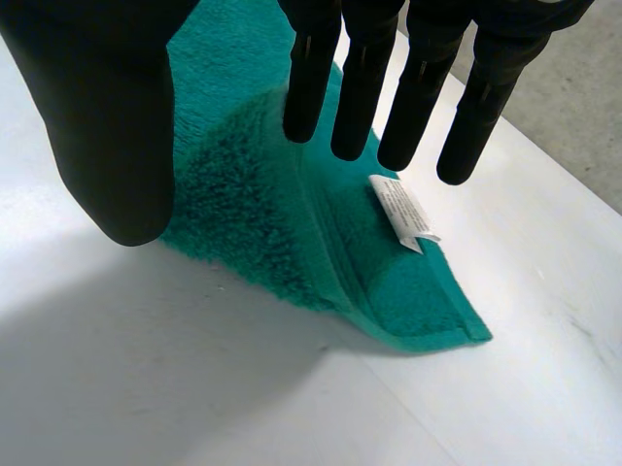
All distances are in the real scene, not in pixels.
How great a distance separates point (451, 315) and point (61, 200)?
181mm

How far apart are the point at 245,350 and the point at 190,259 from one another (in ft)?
0.134

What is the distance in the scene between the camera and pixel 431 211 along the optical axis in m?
0.257

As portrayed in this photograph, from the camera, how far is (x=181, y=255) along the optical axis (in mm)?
148

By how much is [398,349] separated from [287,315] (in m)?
0.052

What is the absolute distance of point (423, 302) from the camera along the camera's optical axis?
0.190 meters

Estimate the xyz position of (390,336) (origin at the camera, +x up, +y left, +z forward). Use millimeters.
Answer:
(-46, -36, 167)

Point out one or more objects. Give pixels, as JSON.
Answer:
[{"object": "white tag", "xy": [403, 214]}]

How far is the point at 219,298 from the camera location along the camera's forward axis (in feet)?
0.473

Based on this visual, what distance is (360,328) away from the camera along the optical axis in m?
0.161

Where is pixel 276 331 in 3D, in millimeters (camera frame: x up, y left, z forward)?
(-39, 12, 145)

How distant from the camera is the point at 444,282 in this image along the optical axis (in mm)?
208

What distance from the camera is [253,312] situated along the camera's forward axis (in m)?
0.146

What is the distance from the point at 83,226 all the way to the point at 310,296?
0.295ft

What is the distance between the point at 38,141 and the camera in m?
0.152
